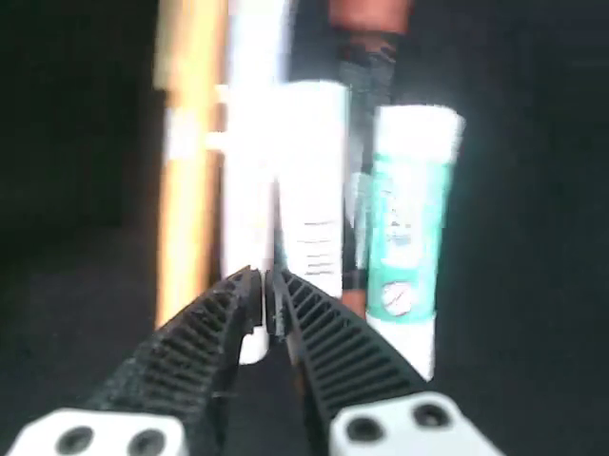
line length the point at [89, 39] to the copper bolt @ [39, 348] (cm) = no copper bolt in this image
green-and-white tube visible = yes
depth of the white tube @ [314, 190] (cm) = 11.6
